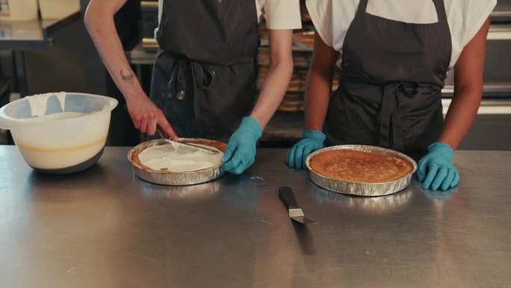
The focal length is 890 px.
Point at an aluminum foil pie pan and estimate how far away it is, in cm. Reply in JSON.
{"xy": [361, 185], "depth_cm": 201.8}
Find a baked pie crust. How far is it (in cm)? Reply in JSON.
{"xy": [359, 166], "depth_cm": 211.9}
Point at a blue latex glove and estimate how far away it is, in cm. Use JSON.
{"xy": [242, 146], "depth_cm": 212.8}
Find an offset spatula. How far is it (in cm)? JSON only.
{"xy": [293, 206], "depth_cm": 196.5}
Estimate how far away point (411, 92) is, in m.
2.366
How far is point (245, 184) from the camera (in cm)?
210.7
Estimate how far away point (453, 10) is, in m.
2.283
